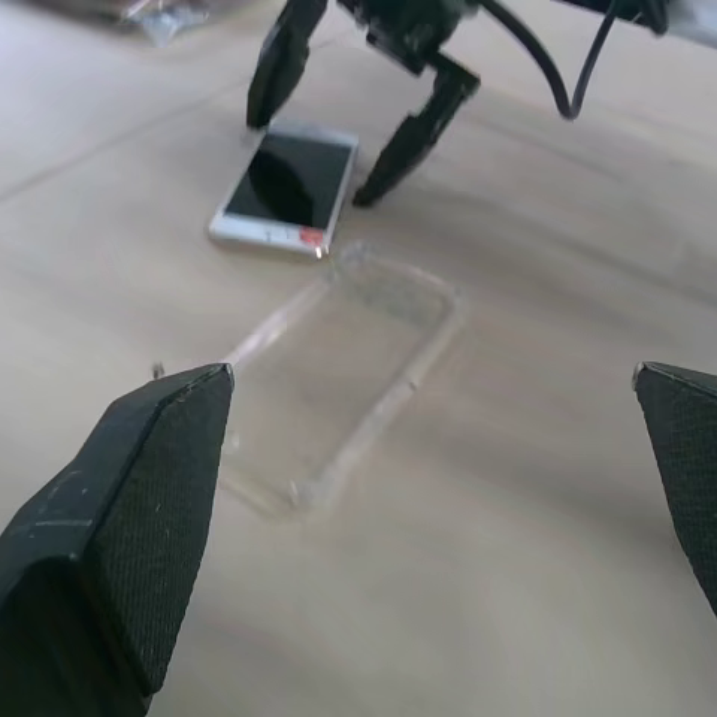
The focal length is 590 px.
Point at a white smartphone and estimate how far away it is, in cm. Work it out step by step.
Position in the image: (284, 205)
Edge pixels: (242, 176), (342, 201)
Size in the image = sqrt((342 - 242)^2 + (201 - 176)^2) = 103 px
True size ≈ 5.2 cm
Distance = focal length * true size / size in the image = 590 * 5.2 / 103 = 29.8 cm
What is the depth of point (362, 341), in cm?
23.1
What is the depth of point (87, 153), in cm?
29.2
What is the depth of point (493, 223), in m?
0.303
